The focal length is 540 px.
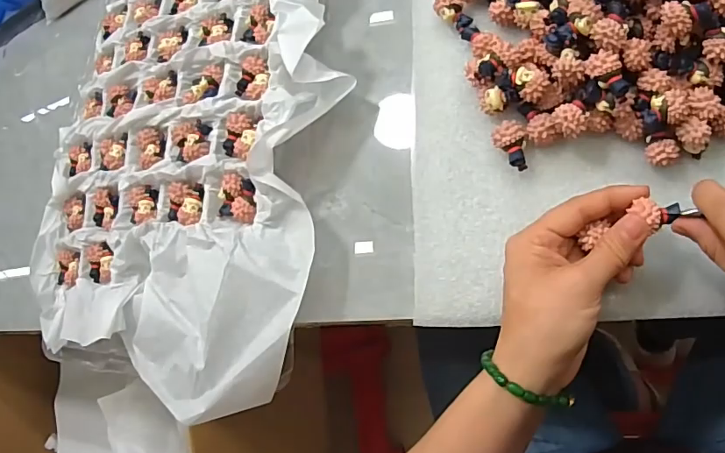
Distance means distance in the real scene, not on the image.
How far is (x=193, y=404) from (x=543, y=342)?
23.7 centimetres

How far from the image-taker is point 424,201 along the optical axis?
34.2 cm

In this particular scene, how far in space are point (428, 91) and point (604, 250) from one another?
0.544ft

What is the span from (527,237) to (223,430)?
13.47 inches

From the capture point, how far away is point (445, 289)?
32.9cm

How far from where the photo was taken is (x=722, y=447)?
370mm

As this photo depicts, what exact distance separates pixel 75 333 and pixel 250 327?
0.554 feet

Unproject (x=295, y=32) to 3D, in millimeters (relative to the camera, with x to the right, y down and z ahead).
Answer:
(-48, -126, 337)

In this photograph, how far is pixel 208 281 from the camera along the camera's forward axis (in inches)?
13.69

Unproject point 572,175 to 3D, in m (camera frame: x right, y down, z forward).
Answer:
(0.126, -0.033, 0.311)

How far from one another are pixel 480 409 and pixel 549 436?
228 millimetres

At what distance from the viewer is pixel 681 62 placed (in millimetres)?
260

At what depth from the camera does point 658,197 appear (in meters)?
0.292

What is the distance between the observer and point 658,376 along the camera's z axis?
786 millimetres

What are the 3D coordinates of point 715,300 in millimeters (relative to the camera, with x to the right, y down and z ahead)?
(205, 40, 266)

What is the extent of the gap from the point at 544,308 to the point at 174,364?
0.255m

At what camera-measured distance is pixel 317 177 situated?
382 millimetres

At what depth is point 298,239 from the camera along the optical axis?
0.344 metres
